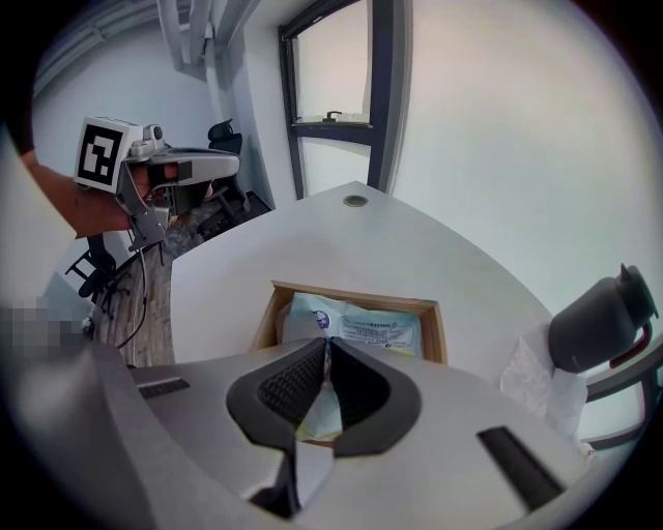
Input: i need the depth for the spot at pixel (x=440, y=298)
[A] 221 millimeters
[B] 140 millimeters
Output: [A]
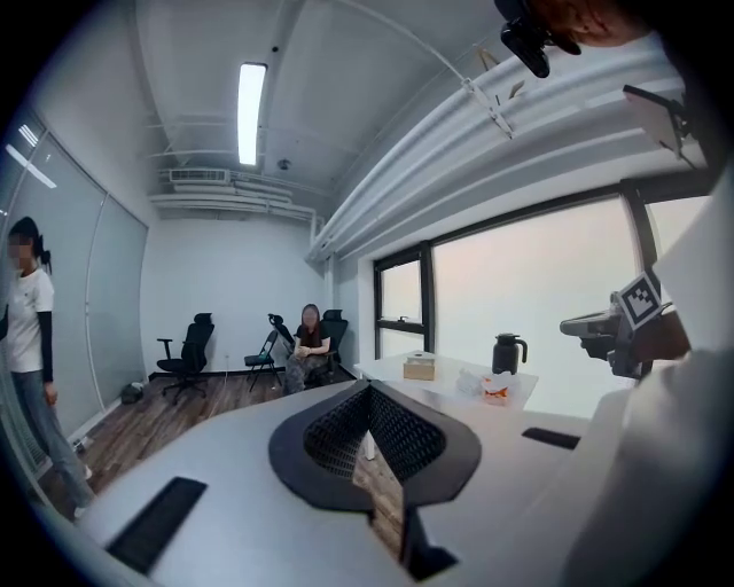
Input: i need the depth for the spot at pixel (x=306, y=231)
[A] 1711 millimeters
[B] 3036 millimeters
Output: [B]
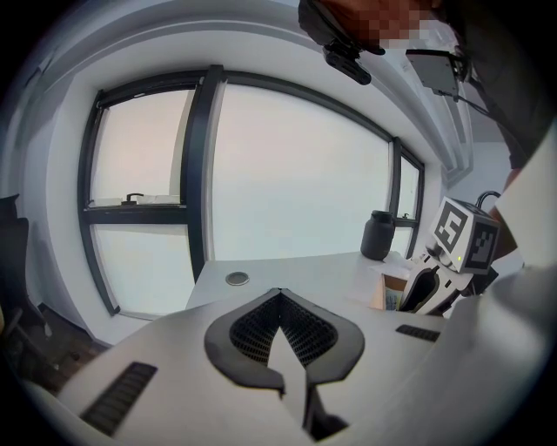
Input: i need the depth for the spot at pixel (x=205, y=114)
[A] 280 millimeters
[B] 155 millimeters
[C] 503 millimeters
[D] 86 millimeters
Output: [C]
